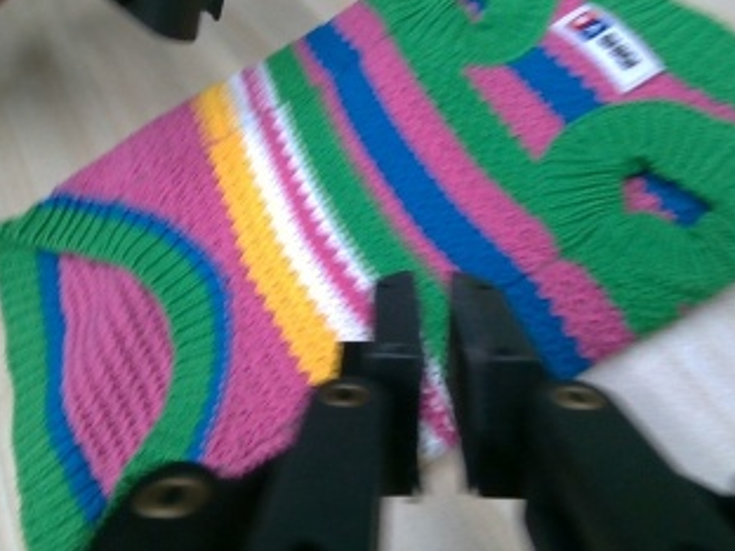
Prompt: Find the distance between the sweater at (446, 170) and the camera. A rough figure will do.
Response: It's about 6 in away.

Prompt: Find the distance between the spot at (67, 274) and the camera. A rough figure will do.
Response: It's about 8 in away.

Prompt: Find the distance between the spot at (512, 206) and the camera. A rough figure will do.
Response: It's about 6 in away.

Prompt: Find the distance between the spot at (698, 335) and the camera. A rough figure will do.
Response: It's about 5 in away.

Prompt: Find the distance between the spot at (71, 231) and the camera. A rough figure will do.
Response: It's about 8 in away.

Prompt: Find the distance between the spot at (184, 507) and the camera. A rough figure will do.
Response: It's about 2 in away.

